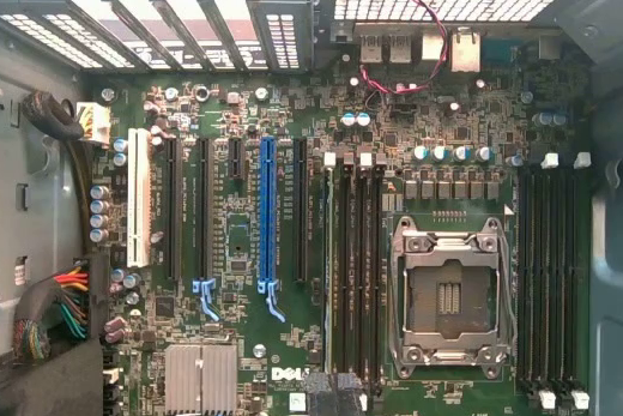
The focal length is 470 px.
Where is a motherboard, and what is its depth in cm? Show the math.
Pixel: (298, 228)
Opposite edges: (111, 254), (589, 259)
Size in pixels = √((589 - 111)² + (259 - 254)²) = 478 px
Actual size ≈ 30.7 cm
Distance = focal length × actual size / size in pixels = 470 × 30.7 / 478 = 30.2 cm
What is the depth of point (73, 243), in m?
0.30
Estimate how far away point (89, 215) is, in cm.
30.4
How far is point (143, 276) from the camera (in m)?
0.30
